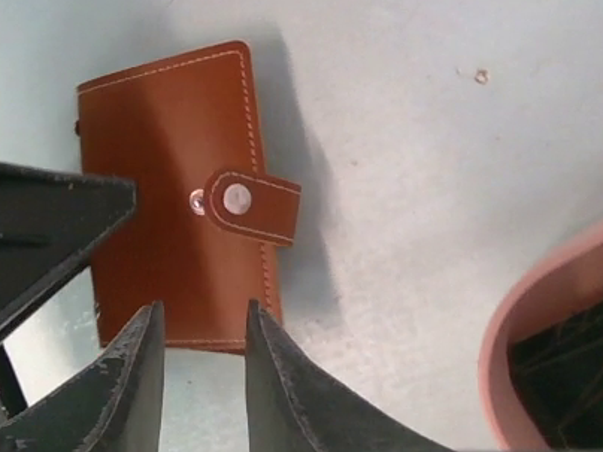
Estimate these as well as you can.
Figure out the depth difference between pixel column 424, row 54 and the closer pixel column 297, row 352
9.8 cm.
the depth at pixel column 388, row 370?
22.6 cm.
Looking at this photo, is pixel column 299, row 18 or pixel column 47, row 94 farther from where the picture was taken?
Pixel column 47, row 94.
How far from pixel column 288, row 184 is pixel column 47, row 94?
12.8 cm.
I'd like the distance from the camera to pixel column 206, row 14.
23.7 cm.
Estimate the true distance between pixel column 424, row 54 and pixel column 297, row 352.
12.9 cm.
